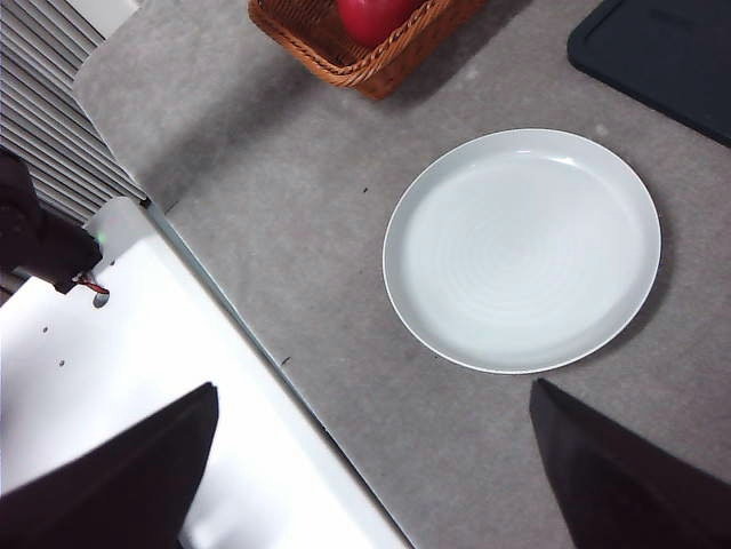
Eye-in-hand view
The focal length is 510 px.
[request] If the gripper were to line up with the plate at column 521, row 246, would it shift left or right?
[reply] Right for the plate at column 521, row 246.
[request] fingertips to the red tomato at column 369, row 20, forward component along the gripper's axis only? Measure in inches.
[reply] I'd say 15.2 in.
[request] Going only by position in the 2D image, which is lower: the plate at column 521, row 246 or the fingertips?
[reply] In the 2D image, the fingertips appear lower than the plate at column 521, row 246.
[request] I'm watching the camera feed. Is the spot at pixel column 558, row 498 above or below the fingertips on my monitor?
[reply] The spot at pixel column 558, row 498 appears below the fingertips in the picture.
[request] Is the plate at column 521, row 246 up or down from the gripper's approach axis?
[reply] The gripper should go down.
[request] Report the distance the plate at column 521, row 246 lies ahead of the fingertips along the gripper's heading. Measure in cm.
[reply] Estimated 24.6 cm.
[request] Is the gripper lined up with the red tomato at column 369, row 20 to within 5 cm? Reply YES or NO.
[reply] NO.
